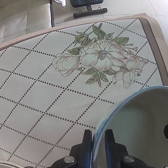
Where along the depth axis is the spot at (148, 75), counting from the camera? 264 mm.
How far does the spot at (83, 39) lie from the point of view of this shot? Its depth is about 273 mm.
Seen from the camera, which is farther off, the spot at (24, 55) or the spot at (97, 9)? I think the spot at (97, 9).
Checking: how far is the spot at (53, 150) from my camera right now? It's roughly 237 mm from the lens.
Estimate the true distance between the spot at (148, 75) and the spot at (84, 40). It's about 156 mm.
